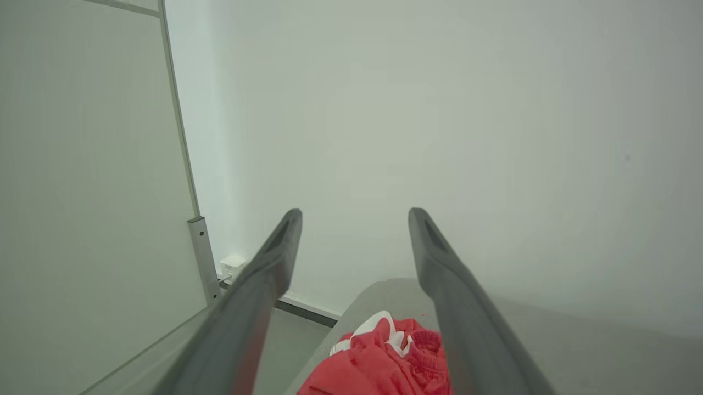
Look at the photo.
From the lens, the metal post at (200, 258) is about 817 mm away.
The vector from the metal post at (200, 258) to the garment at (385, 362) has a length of 738 mm.
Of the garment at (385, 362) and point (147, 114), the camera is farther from point (147, 114).
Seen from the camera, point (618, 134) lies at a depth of 437 mm.
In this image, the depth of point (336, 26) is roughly 595 mm.
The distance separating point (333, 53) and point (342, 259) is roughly 520 mm.
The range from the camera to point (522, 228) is 534 mm.
